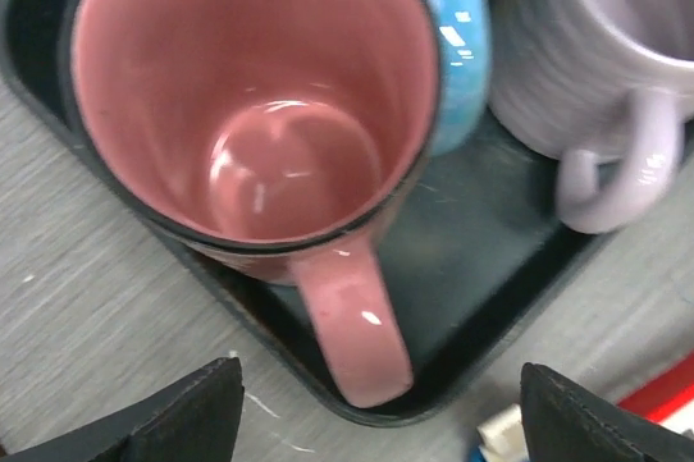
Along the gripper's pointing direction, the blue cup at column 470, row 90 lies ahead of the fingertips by 0.068 m.
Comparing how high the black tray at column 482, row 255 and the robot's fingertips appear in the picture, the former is higher.
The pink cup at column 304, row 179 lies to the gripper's left.
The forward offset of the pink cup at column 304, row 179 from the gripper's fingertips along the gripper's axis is 0.100 m.
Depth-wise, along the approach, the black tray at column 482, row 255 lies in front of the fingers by 0.097 m.
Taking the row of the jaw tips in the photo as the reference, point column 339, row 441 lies below it.
